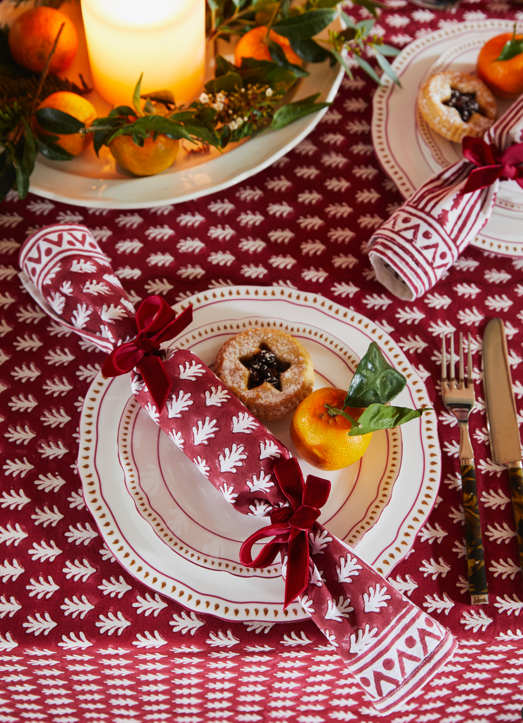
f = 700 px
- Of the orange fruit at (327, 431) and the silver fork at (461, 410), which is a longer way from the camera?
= silver fork
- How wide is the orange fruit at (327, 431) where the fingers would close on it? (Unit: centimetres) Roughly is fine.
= 6
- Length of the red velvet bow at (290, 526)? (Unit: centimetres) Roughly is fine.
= 10
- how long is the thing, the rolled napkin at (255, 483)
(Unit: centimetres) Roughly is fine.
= 40
